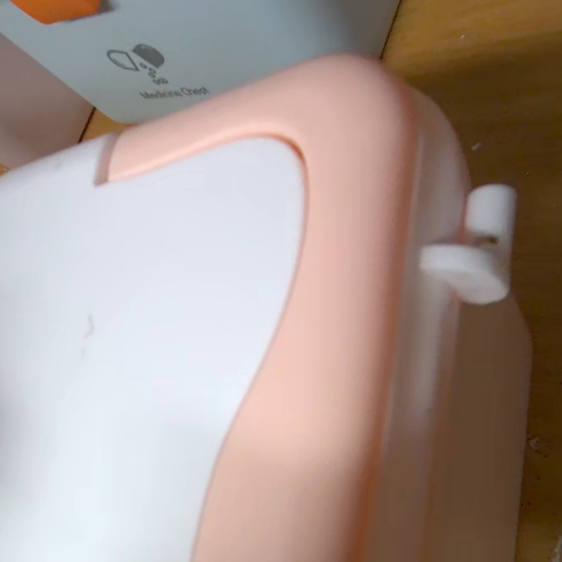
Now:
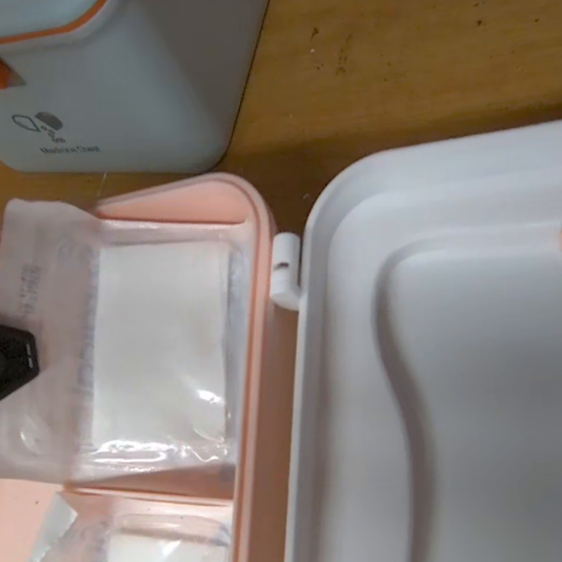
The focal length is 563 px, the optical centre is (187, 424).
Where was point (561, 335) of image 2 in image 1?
out of view
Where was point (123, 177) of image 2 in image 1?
hidden
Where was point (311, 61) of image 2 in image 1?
out of view
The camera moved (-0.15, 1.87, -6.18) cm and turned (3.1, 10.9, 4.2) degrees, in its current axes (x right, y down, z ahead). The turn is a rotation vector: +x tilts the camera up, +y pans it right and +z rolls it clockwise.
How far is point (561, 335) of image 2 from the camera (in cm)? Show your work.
Match in image 1: out of view, so can't triangulate
Depth by eye: about 16.7 cm
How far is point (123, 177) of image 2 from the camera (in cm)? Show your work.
Match in image 1: hidden, so can't triangulate
Depth by eye: about 40.5 cm
